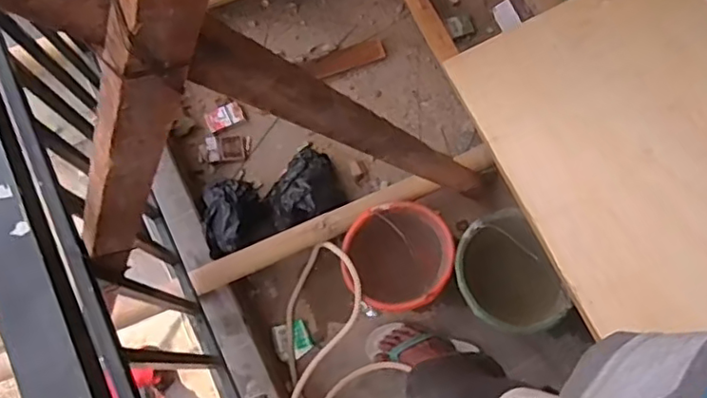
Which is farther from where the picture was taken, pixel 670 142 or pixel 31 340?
pixel 670 142

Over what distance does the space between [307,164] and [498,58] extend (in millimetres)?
499

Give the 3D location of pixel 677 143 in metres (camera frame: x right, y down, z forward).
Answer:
(0.657, -0.112, 1.209)

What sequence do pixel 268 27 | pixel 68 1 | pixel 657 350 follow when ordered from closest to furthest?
pixel 657 350 → pixel 68 1 → pixel 268 27

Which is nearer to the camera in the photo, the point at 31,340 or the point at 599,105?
the point at 31,340

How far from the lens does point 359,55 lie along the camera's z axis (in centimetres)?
153.0

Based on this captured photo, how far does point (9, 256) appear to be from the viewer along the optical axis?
58.5 cm

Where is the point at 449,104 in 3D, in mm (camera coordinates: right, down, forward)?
(246, -242, 1522)

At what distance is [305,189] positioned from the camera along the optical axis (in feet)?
4.44

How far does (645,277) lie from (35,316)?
3.398ft

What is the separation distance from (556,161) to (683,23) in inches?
15.72

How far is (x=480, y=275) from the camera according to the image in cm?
129.7

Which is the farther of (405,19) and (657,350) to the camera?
(405,19)

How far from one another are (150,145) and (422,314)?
997mm

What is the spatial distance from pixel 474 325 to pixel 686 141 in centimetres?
61.2

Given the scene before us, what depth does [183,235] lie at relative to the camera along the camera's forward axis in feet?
4.52

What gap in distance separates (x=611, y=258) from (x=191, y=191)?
95.7cm

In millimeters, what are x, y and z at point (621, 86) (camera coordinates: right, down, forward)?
(570, -239, 1266)

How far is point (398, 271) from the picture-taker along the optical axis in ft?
4.27

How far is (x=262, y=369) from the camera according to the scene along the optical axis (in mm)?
1308

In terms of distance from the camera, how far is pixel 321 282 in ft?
4.73

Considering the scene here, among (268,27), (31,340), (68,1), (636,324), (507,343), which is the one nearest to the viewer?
(68,1)

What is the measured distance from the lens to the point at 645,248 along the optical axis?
1172 mm
